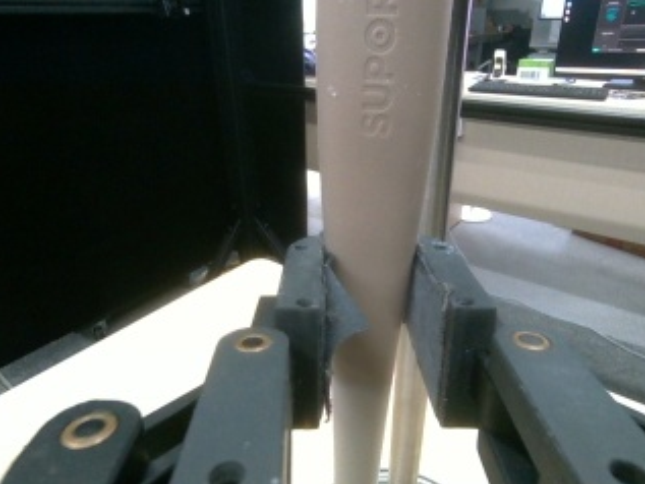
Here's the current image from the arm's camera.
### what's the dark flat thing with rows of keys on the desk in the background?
it's a computer keyboard.

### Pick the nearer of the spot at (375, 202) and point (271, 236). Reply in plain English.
The spot at (375, 202) is closer.

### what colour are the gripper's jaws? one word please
black

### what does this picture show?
a black robotic gripper has its jaws on either side of a smooth beige tapered object with raised lettering, with a white table below and a desk with a computer in the background.

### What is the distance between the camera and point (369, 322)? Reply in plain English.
About 10.0 cm from the camera.

